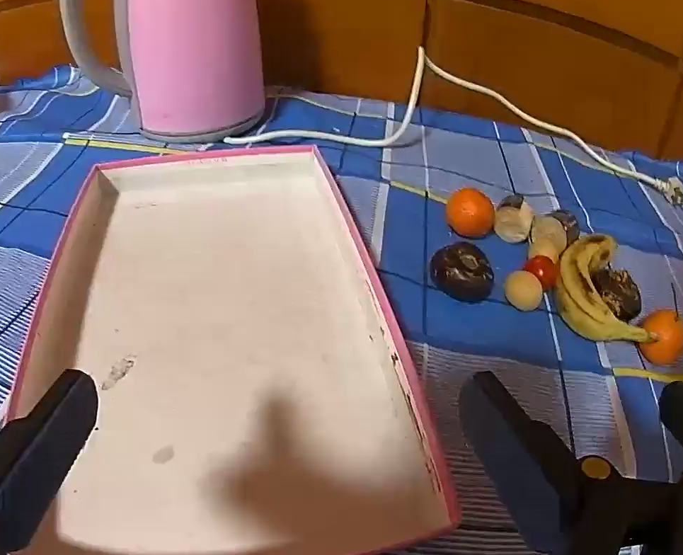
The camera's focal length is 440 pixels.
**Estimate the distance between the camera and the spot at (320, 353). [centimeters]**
23.2

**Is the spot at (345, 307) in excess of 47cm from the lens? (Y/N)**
N

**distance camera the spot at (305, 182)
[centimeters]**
34.4

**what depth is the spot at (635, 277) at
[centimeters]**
32.3

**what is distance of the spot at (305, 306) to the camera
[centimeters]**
25.5

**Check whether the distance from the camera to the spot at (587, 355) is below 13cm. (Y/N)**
N

